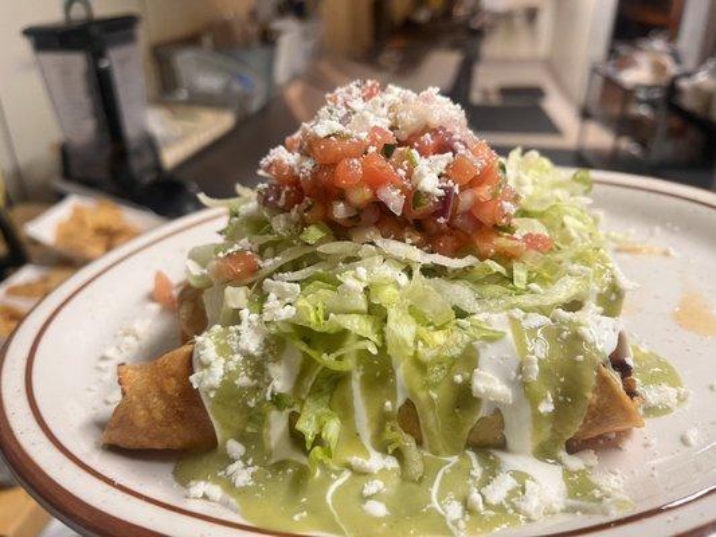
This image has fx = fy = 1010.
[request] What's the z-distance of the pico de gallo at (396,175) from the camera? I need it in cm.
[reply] About 27.9 cm.
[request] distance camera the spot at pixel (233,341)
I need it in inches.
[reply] About 10.5 in.
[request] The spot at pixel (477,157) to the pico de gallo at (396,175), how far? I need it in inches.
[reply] About 1.0 in.
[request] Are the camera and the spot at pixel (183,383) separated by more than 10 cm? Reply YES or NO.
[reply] YES.
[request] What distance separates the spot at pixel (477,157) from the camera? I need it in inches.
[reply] About 11.3 in.
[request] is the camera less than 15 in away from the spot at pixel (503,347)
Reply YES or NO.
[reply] YES.
